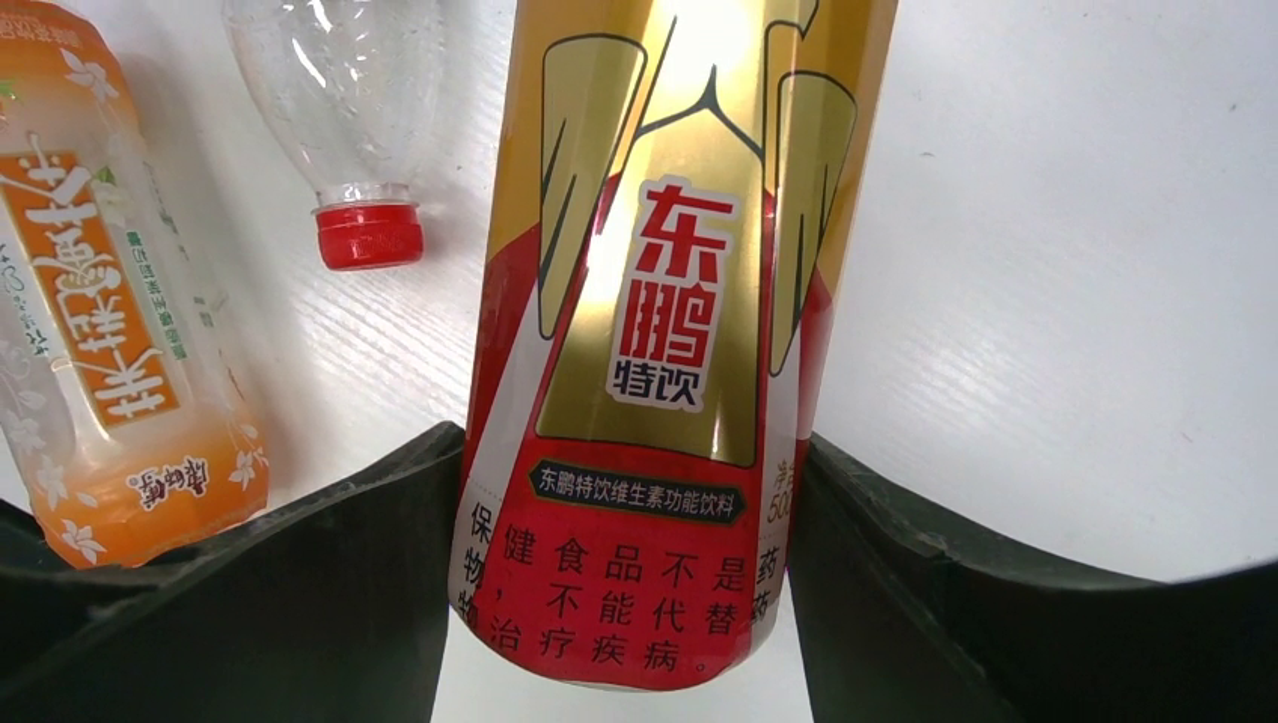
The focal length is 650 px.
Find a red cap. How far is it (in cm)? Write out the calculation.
Position in the image: (369, 232)
Edges: (318, 239), (422, 233)
Size in the image = √((422 − 318)² + (239 − 233)²) = 104 px
Real size ≈ 3.2 cm
Distance from the camera = focal length × real size ÷ size in the image = 650 × 3.2 ÷ 104 = 20.0 cm
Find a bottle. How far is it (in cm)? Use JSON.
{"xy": [125, 417], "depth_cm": 19.5}
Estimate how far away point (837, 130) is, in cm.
9.9
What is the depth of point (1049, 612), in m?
0.052
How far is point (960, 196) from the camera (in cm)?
24.6
